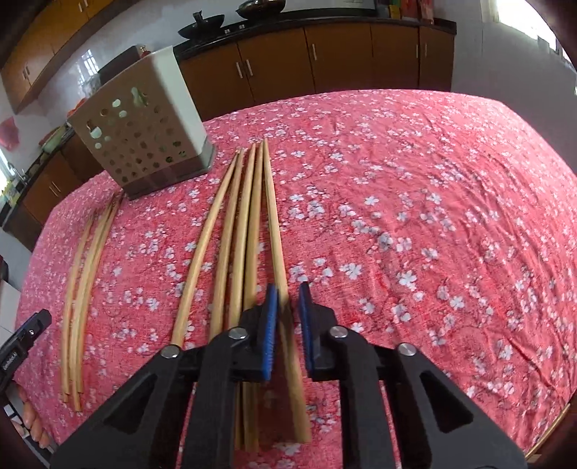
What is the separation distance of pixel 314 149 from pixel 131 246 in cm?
21.2

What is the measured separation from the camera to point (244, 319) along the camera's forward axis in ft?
0.30

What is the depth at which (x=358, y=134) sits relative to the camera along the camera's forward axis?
0.726 ft

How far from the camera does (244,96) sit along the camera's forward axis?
1.13 metres

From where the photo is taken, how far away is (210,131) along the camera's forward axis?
0.957ft

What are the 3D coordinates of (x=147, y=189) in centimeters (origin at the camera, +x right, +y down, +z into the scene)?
(-17.2, -5.5, 23.1)

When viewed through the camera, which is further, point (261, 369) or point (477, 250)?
point (477, 250)

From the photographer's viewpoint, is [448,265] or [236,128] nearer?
[448,265]

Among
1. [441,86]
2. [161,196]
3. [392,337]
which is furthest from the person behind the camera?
[441,86]

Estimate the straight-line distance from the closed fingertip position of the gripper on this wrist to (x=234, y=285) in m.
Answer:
0.04

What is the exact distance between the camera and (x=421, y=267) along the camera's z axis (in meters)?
0.12

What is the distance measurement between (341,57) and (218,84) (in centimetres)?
74.9

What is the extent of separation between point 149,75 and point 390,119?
0.27 m

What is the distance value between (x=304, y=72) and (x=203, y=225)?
130.9cm

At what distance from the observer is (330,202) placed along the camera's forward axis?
0.17 m

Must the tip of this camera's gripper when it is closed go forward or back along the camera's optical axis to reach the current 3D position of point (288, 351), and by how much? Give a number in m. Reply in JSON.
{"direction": "back", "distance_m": 0.018}

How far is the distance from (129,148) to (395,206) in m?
0.26

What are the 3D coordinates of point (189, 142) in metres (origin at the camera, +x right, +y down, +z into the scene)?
(-0.099, -0.093, 0.196)

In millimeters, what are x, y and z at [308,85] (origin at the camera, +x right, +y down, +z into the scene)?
(122, -909, 1136)

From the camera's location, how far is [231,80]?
1.03 metres

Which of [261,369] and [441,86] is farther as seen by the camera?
[441,86]

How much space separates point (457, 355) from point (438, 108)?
1.117 feet

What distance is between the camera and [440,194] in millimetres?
153

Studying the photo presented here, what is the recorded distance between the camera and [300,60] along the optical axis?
1.00m

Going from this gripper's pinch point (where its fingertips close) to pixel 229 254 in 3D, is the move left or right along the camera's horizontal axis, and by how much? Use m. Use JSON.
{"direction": "left", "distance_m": 0.043}

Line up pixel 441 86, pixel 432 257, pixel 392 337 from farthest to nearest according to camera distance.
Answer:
pixel 441 86 → pixel 432 257 → pixel 392 337

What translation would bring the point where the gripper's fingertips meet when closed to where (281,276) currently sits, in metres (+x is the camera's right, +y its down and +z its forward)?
(-0.005, -0.011, 0.007)
